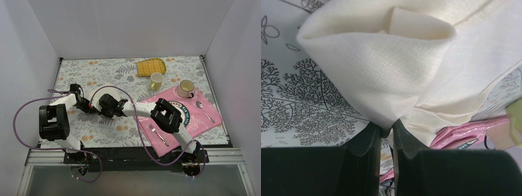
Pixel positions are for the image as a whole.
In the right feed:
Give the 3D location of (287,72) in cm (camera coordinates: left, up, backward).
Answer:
(5.6, 1.5, -8.8)

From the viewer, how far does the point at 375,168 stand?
8.3 cm

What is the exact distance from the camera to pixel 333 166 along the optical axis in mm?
32

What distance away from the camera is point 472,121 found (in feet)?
1.262

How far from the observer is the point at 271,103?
100 millimetres

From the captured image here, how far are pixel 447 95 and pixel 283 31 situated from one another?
17.2 cm

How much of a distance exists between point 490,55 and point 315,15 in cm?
16.4

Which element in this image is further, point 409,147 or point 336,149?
point 409,147

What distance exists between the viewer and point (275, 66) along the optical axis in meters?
0.082

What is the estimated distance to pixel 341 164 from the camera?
0.035 meters

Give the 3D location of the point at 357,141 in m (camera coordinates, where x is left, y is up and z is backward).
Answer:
(0.016, -0.022, -0.086)

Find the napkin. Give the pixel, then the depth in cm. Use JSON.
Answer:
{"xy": [395, 61], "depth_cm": 9.1}

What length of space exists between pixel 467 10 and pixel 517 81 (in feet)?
0.813

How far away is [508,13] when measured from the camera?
0.120 metres

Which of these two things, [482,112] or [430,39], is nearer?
[430,39]

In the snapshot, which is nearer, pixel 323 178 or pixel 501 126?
pixel 323 178

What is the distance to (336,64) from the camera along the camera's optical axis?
86 mm

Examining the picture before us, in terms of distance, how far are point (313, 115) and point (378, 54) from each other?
0.256 ft
